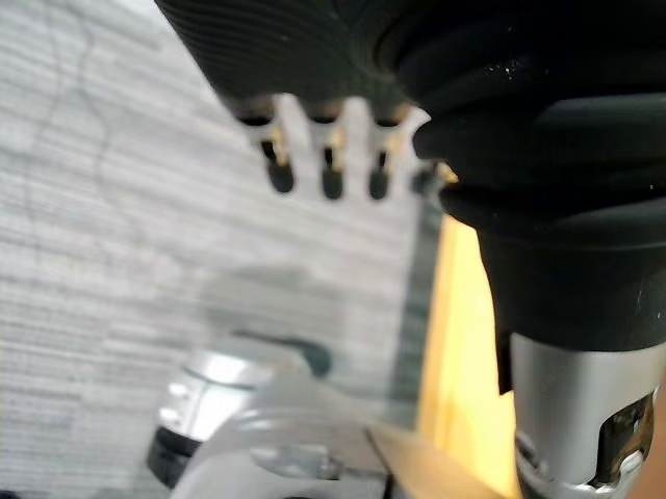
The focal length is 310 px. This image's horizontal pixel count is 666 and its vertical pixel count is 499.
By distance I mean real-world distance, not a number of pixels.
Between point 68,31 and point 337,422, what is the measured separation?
0.712m

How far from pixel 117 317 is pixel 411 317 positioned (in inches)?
20.95

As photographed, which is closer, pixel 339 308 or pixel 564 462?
pixel 564 462

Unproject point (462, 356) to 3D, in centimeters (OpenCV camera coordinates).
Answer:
(17.6, 14.2, 46.4)

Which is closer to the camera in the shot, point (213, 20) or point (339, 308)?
point (213, 20)

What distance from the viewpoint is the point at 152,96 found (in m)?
0.535

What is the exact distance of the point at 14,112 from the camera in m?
0.453

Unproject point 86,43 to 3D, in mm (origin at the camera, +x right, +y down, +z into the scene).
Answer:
(-417, -353, 505)

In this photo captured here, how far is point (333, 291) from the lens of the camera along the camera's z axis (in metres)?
0.614

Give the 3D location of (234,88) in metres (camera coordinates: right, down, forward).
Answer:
(-0.029, -0.045, 0.083)

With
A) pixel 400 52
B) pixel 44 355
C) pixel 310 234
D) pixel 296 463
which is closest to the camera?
pixel 400 52

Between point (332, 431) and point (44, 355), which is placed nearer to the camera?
point (332, 431)

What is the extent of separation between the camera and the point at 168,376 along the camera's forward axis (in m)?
0.487

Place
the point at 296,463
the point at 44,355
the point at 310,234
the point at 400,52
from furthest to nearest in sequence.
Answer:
the point at 310,234 → the point at 44,355 → the point at 296,463 → the point at 400,52

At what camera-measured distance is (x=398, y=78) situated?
0.068 m

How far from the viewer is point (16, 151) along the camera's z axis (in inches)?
17.69

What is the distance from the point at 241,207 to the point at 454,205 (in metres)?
0.544

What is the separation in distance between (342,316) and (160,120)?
1.554ft

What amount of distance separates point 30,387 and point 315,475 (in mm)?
519

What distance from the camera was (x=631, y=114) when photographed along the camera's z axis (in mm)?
43

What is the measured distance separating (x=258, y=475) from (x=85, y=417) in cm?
48.2

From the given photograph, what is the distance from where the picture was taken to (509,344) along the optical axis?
7.1 cm

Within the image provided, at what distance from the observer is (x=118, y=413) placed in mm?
457
